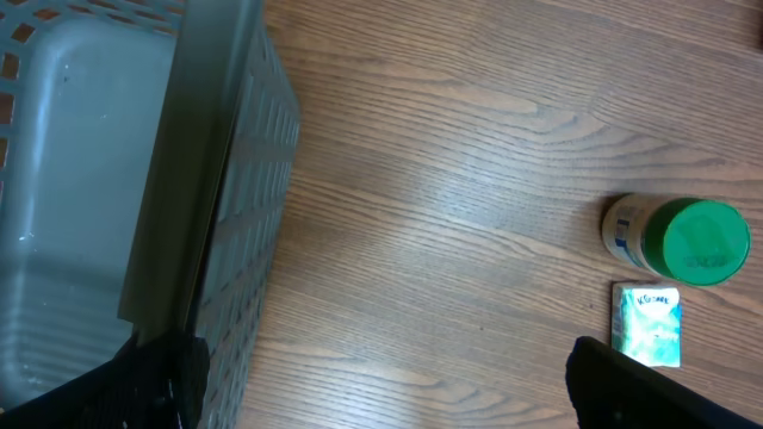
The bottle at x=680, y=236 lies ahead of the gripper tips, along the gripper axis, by 180 mm.
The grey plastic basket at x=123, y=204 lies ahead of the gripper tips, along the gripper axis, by 255 mm.
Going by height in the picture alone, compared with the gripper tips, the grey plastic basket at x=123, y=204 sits higher.
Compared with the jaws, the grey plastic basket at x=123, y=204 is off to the left.
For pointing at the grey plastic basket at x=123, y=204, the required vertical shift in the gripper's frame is down.
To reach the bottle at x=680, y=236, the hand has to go right.
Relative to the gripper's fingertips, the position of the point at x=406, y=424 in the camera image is lower.
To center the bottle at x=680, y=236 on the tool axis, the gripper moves 222 mm to the right and 68 mm down.
